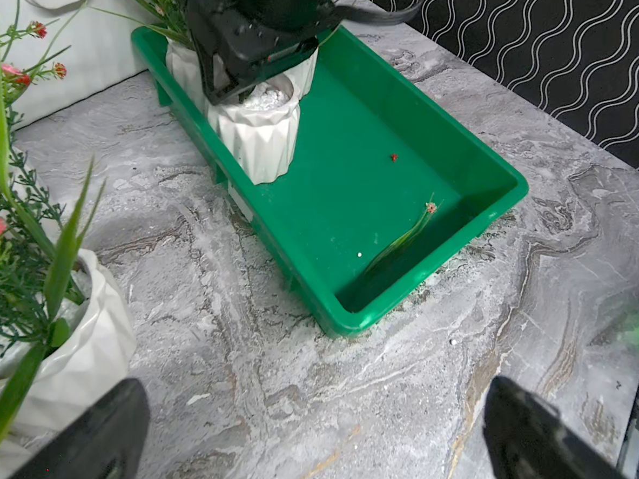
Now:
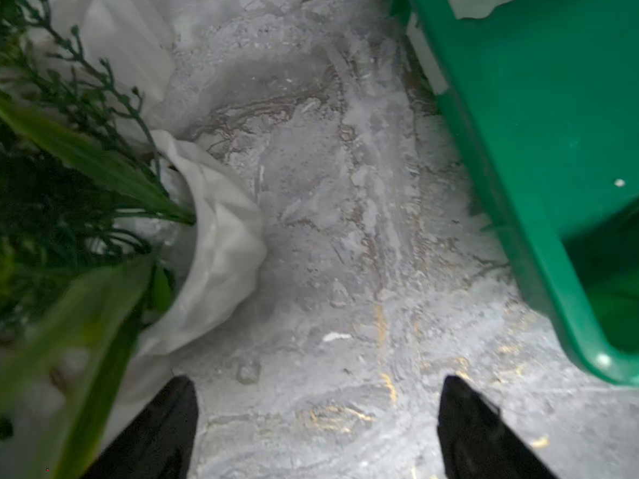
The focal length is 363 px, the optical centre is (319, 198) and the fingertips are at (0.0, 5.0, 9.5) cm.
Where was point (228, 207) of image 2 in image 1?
[111, 296]
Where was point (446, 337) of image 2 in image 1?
[280, 373]
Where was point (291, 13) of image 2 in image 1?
[152, 189]
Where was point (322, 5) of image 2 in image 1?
[173, 183]
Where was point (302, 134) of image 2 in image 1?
[162, 259]
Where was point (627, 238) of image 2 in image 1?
[371, 283]
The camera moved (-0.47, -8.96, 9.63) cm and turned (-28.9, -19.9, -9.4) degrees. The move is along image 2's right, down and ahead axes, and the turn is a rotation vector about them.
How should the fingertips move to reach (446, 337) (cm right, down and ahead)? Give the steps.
Match in image 1: (280, 373)
Lens distortion: small
Without the rotation = (280, 373) rotated by (28.9, 19.9, 9.4) degrees = (396, 180)
Disparity in y = 180 - 337 = -157 px
Pixels from centre = 180 - 198 = -18 px
Depth = (focal length * move down - pixels from centre * move ahead) / disparity = (363 * (-8.96) - (-18) * 9.63) / (-157) = (-3252.48 - (-173.34)) / (-157) = -3079.14 / (-157) = 19.6 cm
Right of the camera: about 6.9 cm
Down from the camera: about 7.0 cm
Offset = (right, down, depth) - fingertips = (6.9, 7.0, 19.6) - (0.0, 5.0, 9.5) = (6.9, 2.0, 10.1) cm
Would closing now pinch that exact spot? no
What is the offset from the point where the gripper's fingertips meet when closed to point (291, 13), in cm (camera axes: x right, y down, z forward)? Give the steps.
Match in image 1: (152, 189)
Lens distortion: small, but non-square pixels can throw off triangulation
Depth by eye: about 22.5 cm
Right of the camera: about -1.7 cm
Down from the camera: about -10.7 cm
Offset = (right, down, depth) - fingertips = (-1.7, -10.7, 22.5) - (0.0, 5.0, 9.5) = (-1.7, -15.7, 13.0) cm
Would closing now pinch that exact spot? no
